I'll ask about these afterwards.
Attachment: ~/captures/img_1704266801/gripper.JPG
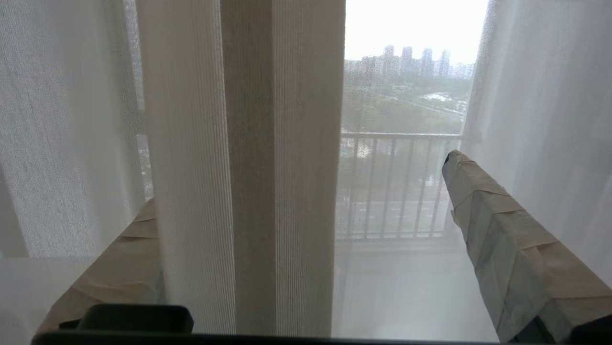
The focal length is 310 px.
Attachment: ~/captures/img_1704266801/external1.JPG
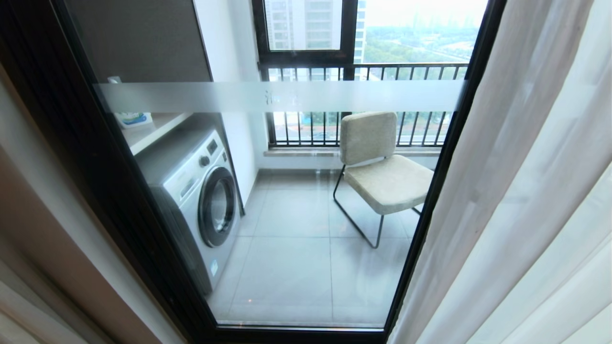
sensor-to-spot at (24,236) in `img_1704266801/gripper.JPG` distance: 115.1 cm
